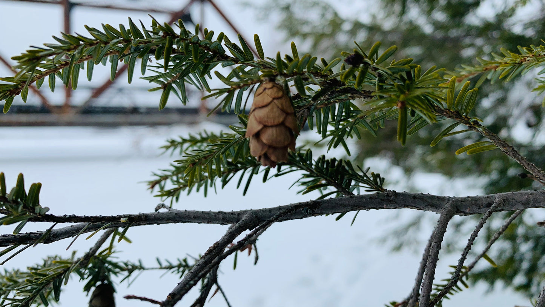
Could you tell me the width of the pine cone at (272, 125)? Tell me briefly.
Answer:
0.012 m or so.
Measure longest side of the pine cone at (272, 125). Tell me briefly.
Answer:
About 0.020 m, I think.
